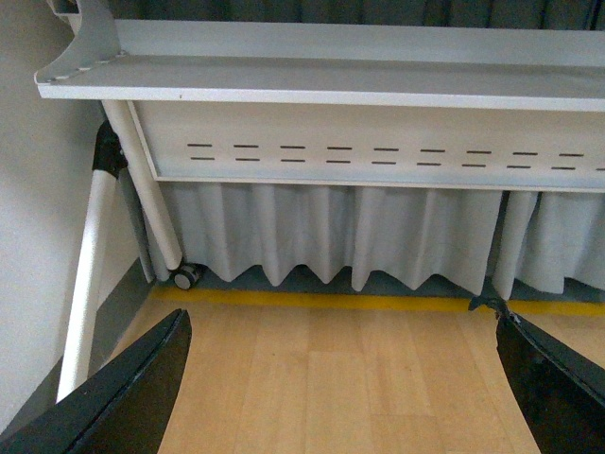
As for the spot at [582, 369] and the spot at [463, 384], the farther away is the spot at [463, 384].
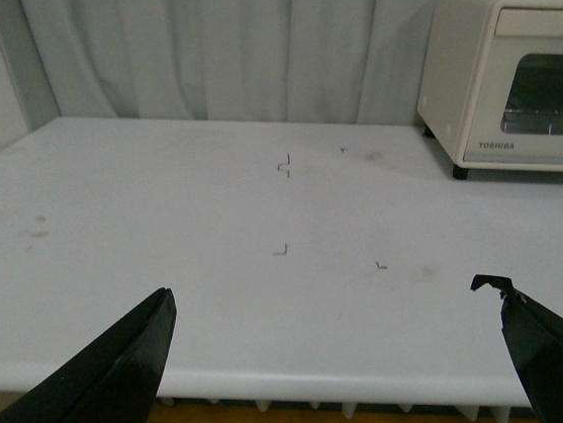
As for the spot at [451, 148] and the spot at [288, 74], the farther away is the spot at [288, 74].
